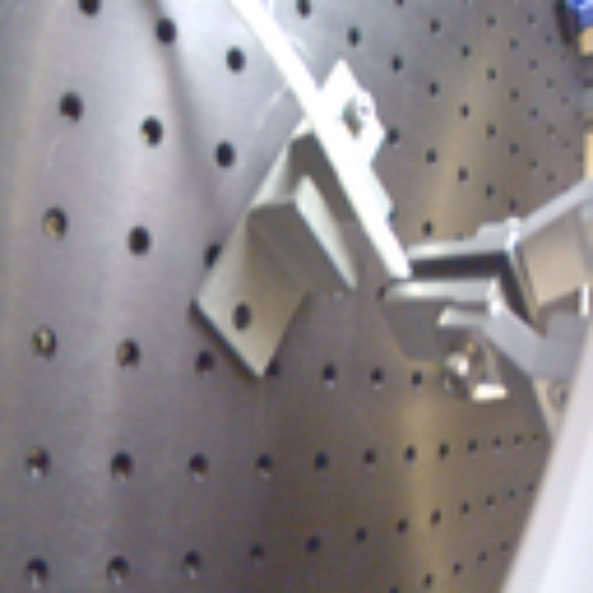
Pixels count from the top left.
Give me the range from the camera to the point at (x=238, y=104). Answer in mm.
Depth: 153 millimeters.
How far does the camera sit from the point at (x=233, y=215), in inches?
Roughly 6.0 inches.
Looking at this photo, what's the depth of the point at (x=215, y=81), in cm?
About 14.8 centimeters from the camera.
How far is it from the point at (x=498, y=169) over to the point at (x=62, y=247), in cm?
About 21.5 centimeters.
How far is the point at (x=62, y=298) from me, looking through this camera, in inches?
Estimated at 4.8 inches.
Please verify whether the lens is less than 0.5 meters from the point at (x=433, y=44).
yes
